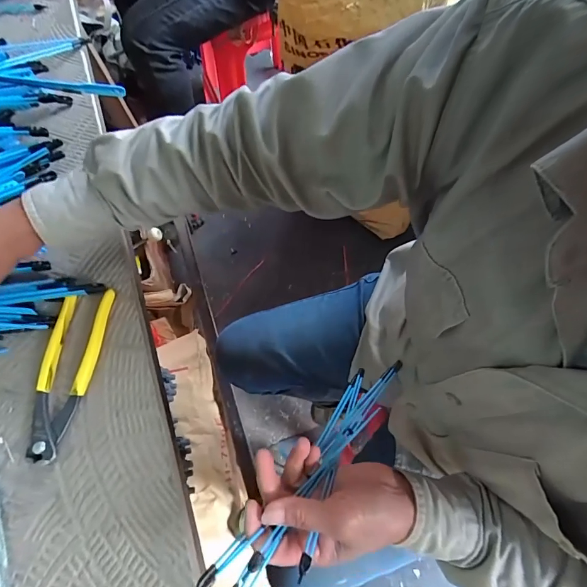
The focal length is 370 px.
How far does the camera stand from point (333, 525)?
265mm

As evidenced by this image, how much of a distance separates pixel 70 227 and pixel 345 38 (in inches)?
26.01

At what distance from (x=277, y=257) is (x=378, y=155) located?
3.065ft

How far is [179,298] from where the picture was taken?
103.2 centimetres

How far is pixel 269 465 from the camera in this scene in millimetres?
292

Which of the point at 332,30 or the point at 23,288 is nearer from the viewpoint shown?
the point at 23,288

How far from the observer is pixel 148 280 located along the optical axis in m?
0.97

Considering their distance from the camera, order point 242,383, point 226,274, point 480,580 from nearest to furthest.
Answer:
1. point 480,580
2. point 242,383
3. point 226,274

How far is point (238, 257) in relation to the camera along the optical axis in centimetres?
121.9

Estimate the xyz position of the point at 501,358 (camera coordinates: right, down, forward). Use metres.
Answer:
(0.124, 0.039, 0.223)

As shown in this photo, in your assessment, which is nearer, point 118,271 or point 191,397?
point 118,271

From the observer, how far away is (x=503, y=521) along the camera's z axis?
0.954 feet

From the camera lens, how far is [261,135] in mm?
293

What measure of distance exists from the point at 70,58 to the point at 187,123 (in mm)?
338

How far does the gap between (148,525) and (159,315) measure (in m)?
0.78

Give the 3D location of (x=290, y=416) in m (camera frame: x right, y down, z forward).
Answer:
(-0.008, 0.349, 1.063)

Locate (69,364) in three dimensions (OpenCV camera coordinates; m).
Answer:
(-0.223, 0.071, 0.372)

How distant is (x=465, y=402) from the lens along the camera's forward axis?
10.85 inches

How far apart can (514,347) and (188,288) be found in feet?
3.09

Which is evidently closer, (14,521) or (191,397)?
(14,521)

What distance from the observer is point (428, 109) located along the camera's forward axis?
224 mm

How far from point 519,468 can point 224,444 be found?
0.80 meters

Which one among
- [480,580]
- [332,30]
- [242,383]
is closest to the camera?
[480,580]
